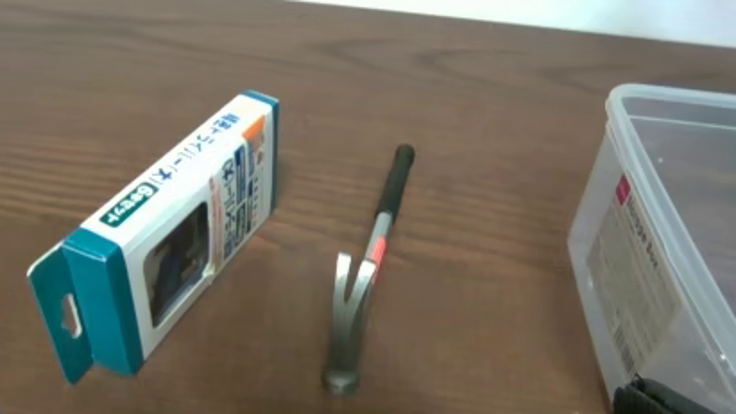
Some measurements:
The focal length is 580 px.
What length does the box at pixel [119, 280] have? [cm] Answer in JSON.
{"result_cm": 14.6}
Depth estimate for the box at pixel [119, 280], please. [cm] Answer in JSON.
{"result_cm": 22.4}
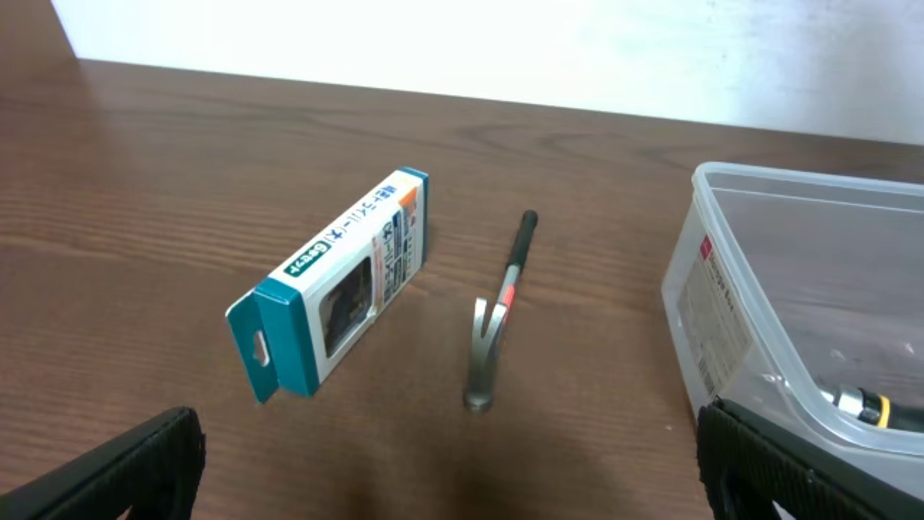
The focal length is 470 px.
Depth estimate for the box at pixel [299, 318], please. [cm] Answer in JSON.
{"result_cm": 22.3}
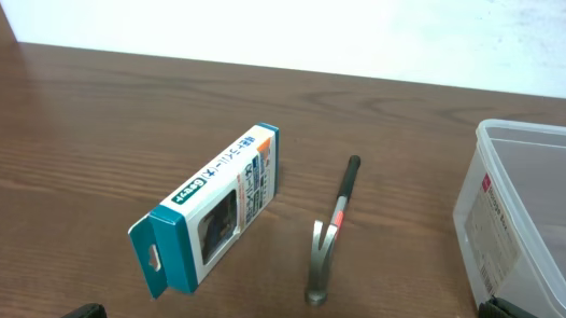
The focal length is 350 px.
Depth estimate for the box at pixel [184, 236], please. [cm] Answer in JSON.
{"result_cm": 22.6}
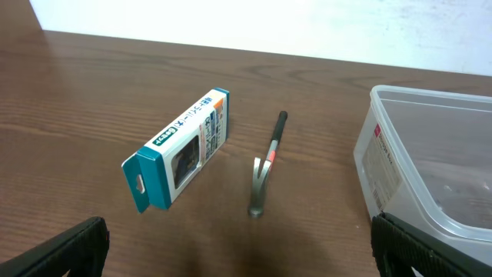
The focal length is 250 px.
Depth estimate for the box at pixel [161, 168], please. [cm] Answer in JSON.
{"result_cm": 22.6}
